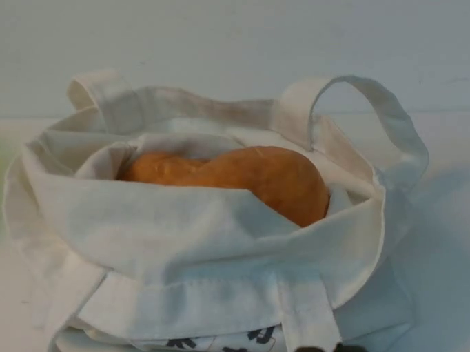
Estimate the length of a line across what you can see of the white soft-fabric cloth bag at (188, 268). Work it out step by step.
Physical size ≈ 20.5 cm
Opposite edges: (28, 264), (396, 274)
Size in pixels = sqrt((396 - 28)^2 + (274 - 264)^2) = 368 px
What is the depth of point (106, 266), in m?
0.303
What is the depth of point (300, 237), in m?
0.302
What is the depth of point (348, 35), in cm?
57.6
